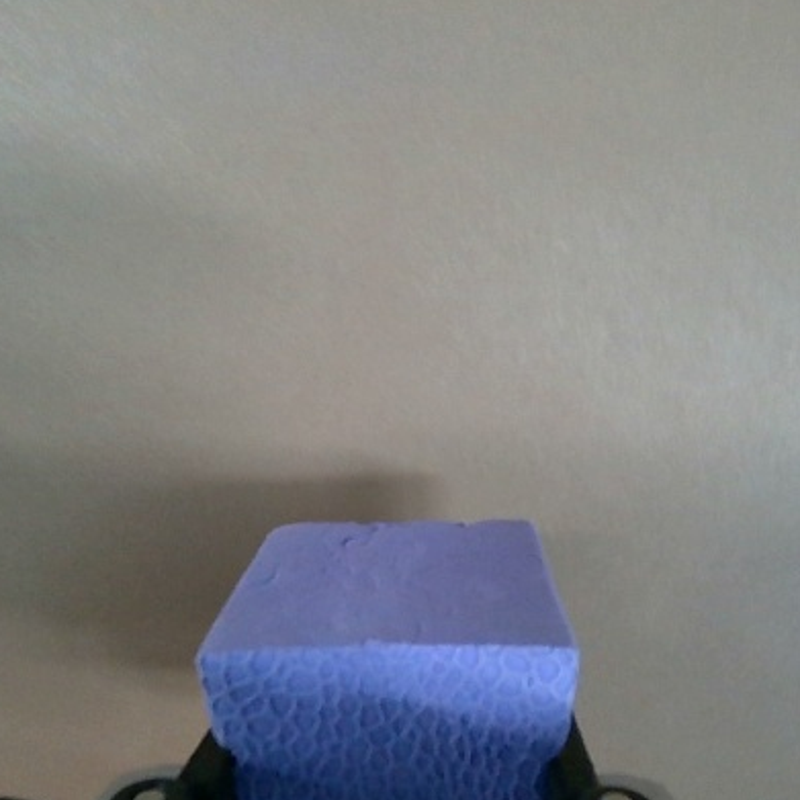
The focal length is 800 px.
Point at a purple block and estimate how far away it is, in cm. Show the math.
Pixel: (387, 663)
Opposite edges: (213, 730), (565, 730)
Span in the image = 565 - 213 = 352 px
Real span: about 5.5 cm
Depth = focal length * real span / span in the image = 800 * 5.5 / 352 = 12.5 cm
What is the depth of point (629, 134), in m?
0.21
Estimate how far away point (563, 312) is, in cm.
21.4
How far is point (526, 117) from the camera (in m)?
0.20
